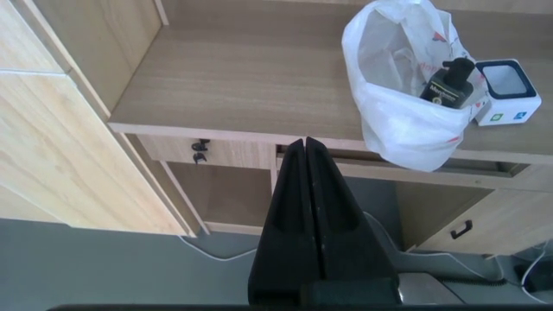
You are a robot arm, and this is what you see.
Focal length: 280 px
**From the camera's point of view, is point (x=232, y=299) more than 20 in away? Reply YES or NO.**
YES

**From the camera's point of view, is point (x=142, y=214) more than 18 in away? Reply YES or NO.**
YES

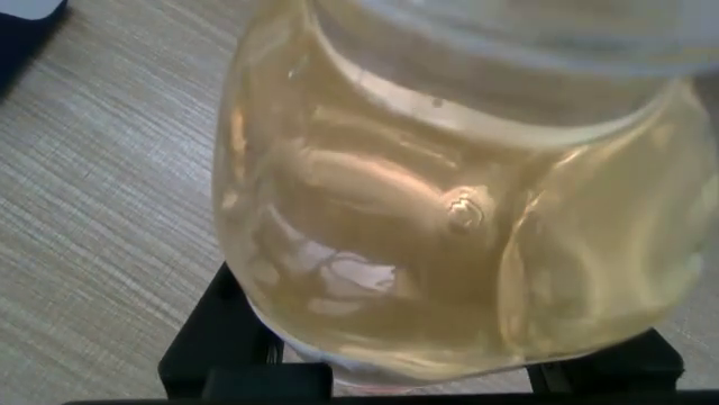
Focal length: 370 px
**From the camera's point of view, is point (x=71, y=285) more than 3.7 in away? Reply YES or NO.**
YES

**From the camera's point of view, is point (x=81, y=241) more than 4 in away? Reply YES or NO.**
YES

